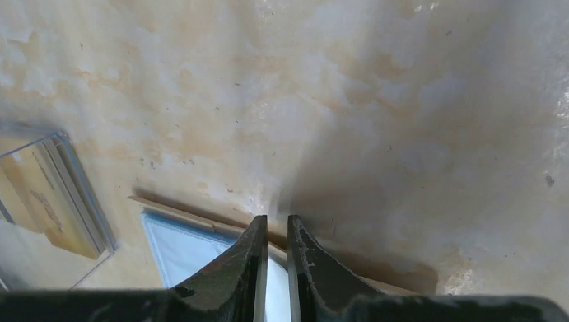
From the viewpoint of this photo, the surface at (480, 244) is 12 cm away.
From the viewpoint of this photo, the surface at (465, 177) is 11 cm away.
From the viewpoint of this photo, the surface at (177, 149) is 16 cm away.
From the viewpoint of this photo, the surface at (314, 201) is 14 cm away.
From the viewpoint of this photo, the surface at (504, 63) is 9 cm away.
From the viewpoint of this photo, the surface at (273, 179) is 14 cm away.
